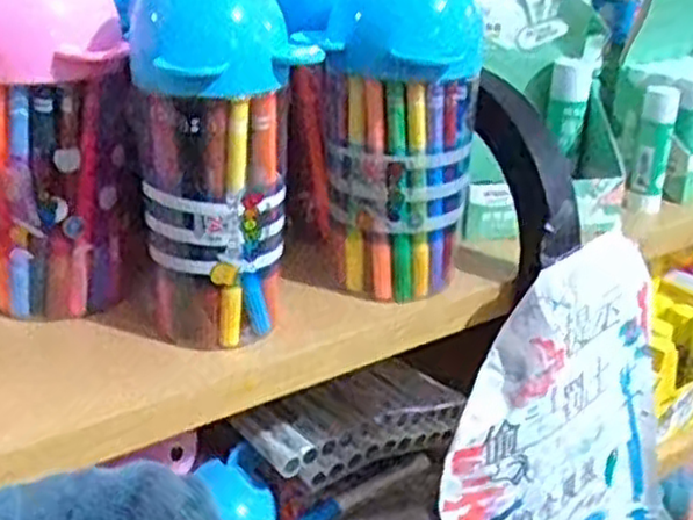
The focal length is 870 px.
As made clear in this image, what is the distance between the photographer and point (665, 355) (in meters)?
0.770

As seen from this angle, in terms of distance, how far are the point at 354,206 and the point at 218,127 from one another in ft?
0.372

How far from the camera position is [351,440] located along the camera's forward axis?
0.650m

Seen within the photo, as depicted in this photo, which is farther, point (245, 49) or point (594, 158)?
point (594, 158)

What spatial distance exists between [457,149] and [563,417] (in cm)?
20.1

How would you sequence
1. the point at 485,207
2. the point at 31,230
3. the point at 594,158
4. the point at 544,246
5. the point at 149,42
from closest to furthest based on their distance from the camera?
1. the point at 149,42
2. the point at 31,230
3. the point at 544,246
4. the point at 485,207
5. the point at 594,158

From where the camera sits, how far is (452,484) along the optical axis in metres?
0.542

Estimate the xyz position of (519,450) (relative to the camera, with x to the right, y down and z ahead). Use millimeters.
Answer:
(111, 122, 559)

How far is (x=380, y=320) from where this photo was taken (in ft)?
1.684

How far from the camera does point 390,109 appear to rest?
18.89 inches

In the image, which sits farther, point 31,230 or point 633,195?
point 633,195

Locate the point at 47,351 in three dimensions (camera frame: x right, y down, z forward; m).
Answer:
(-0.159, 0.048, 0.467)

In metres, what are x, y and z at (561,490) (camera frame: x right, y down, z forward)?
(0.150, 0.161, 0.607)

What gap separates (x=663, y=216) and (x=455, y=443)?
0.286m

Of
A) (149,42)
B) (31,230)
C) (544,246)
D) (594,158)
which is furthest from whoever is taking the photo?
(594,158)

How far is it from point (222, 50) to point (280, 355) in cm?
16.6

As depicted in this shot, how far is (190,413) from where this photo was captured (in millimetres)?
431

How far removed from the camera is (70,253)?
0.483 meters

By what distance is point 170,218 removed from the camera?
0.445m

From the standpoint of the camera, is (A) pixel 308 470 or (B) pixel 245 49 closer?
(B) pixel 245 49

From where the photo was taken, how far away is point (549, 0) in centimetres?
65.7

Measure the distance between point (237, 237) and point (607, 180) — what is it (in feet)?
0.987

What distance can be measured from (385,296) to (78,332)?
0.179 m
